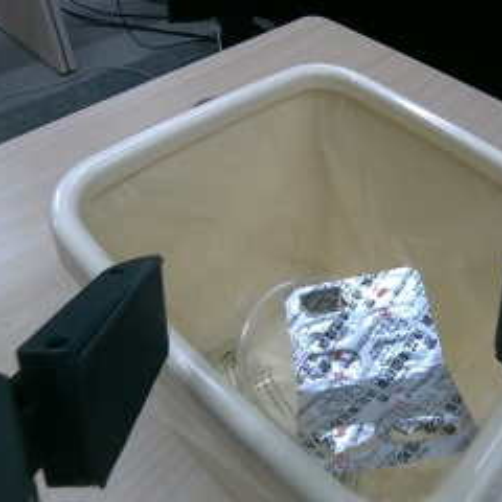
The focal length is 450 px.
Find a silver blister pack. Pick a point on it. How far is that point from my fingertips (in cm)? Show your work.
Where the fingertips would meet: at (340, 277), depth: about 11.2 cm
Silver blister pack: at (373, 362), depth: about 17.4 cm
Forward = object depth - fingertip depth = 17.4 - 11.2 = 6.2 cm
Right of the fingertips: about 1.9 cm
Down from the fingertips: about 3.7 cm
Straight-line distance = sqrt(forward^2 + right^2 + down^2) = sqrt(6.2^2 + 1.9^2 + 3.7^2) = 7.5 cm
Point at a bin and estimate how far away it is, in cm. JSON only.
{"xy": [170, 134], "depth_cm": 17.3}
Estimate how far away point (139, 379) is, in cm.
8.3
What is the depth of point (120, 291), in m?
0.079
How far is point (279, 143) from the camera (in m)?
0.229
